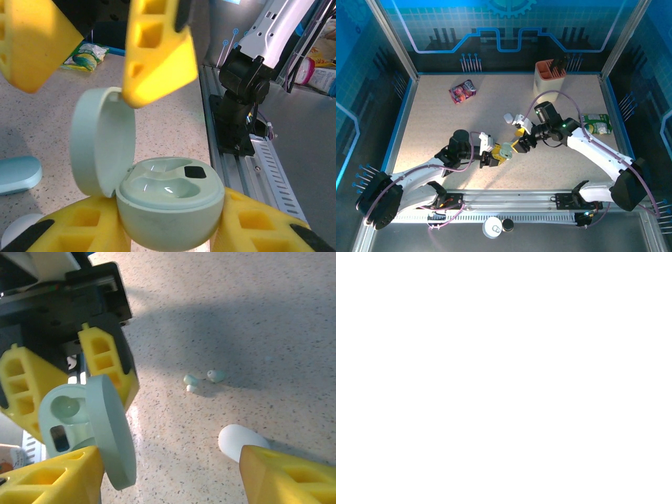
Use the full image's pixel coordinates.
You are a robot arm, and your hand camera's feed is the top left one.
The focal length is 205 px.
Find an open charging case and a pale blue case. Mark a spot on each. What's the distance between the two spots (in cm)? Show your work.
Open charging case: at (168, 207), depth: about 5.8 cm
Pale blue case: at (18, 176), depth: about 23.3 cm
Offset across the image: about 17.6 cm
Depth offset = 23.3 - 5.8 = 17.5 cm
Total distance = sqrt(offset across the image^2 + depth offset^2) = sqrt(17.6^2 + 17.5^2) = 24.8 cm
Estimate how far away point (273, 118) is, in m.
0.513
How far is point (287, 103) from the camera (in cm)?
59.9
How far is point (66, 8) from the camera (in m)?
0.129
